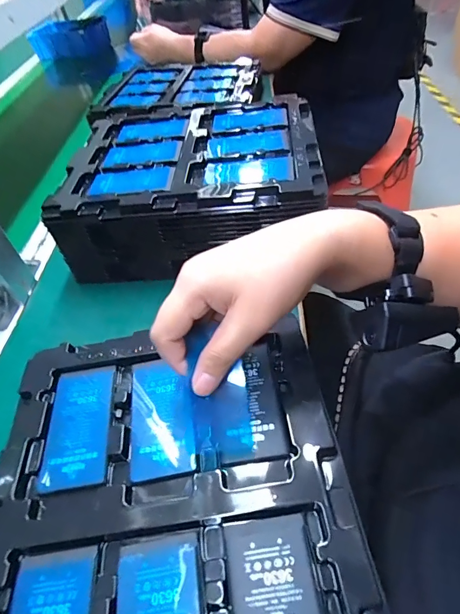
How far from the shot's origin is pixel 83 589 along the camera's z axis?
0.665 feet

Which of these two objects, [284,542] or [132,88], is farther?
[132,88]

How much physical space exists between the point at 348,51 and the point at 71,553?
3.551 ft

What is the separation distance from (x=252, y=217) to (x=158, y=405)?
193 millimetres

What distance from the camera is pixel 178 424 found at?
0.258 m

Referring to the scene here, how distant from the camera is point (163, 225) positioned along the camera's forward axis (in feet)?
1.214

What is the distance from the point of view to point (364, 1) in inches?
29.43

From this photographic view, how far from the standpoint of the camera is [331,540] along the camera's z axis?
0.658 ft

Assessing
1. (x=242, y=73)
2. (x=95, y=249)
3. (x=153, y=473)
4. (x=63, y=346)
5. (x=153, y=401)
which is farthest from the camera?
(x=242, y=73)

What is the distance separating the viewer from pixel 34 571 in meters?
0.211

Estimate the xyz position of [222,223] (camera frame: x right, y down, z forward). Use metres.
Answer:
(-0.008, -0.080, 0.365)

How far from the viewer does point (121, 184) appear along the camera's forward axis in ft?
1.283

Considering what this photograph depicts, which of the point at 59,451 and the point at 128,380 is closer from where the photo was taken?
the point at 59,451

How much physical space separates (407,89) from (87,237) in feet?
3.325

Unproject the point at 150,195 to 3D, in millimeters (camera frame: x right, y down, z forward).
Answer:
(-76, -107, 365)

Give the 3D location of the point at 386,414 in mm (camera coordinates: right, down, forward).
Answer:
(164, 113, 400)

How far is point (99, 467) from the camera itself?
24.6 centimetres

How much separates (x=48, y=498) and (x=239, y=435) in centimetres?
12.5

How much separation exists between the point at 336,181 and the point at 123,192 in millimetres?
818

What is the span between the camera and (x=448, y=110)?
2105 millimetres

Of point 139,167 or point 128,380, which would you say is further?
point 139,167

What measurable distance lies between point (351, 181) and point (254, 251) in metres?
0.962

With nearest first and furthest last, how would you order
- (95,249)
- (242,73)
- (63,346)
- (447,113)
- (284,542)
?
(284,542)
(63,346)
(95,249)
(242,73)
(447,113)
